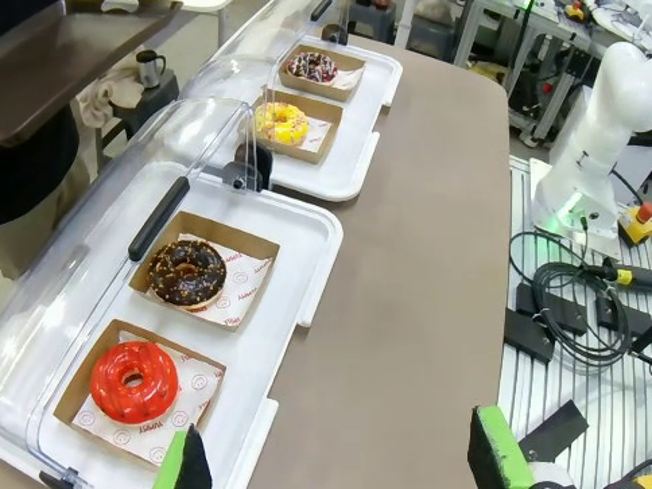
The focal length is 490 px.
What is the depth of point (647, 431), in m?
0.699
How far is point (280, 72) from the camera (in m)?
0.829
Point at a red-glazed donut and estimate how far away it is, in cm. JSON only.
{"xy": [131, 360], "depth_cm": 48.8}
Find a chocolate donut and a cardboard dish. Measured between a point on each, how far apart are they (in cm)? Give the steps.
Chocolate donut: pixel (189, 271), depth ≈ 57.1 cm
Cardboard dish: pixel (251, 259), depth ≈ 61.2 cm
Gap across the image ≈ 7.2 cm
Depth gap = 61.2 - 57.1 = 4.1 cm
Distance = √(gap across the image² + depth gap²) = √(7.2² + 4.1²) = 8.3 cm
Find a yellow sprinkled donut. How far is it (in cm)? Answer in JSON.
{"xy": [282, 123], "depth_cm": 74.7}
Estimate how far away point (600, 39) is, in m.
1.798
